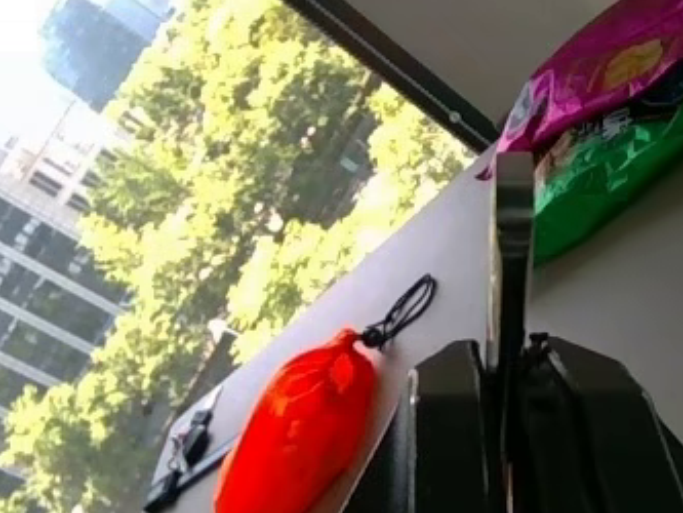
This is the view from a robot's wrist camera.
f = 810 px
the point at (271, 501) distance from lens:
571 millimetres
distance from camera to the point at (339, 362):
596 millimetres
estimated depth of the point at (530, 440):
72 millimetres
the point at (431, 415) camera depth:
75 millimetres
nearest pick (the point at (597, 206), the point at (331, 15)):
the point at (597, 206)
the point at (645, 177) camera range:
463 millimetres
